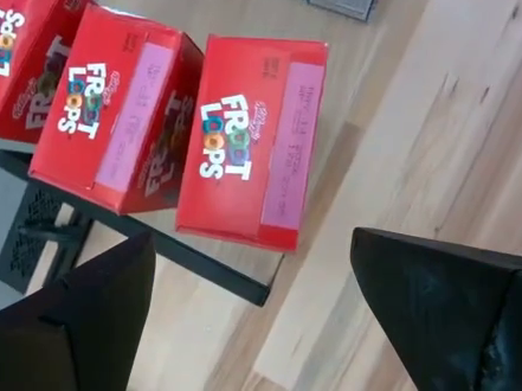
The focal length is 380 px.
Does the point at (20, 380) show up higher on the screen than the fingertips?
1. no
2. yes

1.

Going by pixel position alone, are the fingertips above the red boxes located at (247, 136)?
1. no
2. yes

1.

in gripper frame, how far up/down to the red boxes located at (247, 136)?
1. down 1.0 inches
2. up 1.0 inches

2.

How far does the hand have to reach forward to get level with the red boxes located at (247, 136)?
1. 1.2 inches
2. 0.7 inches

1.

